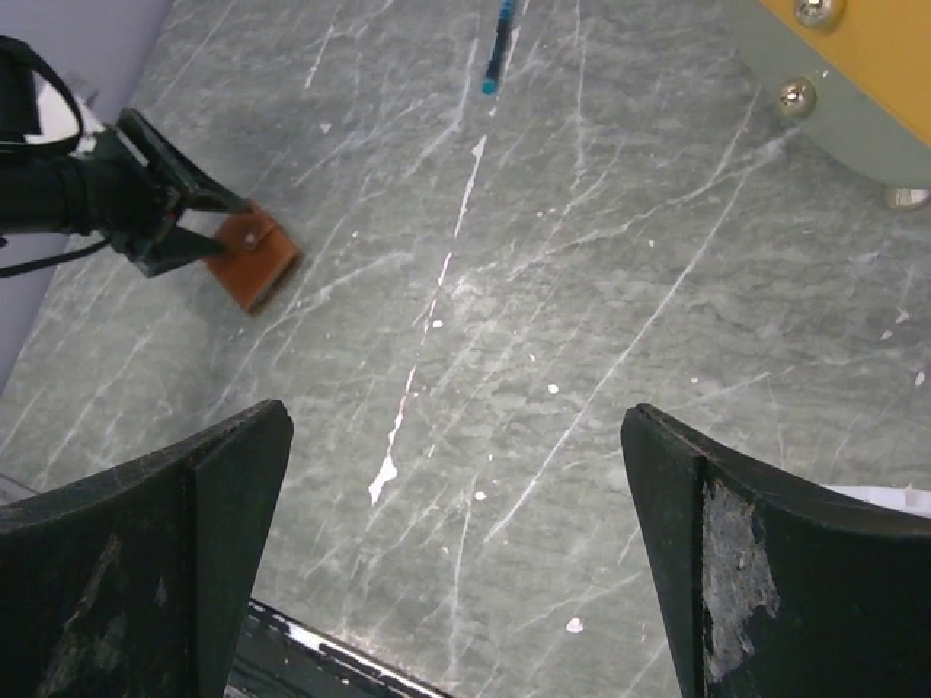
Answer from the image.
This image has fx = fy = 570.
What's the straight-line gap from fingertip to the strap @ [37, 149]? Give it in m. I'd put it at 0.411 metres.
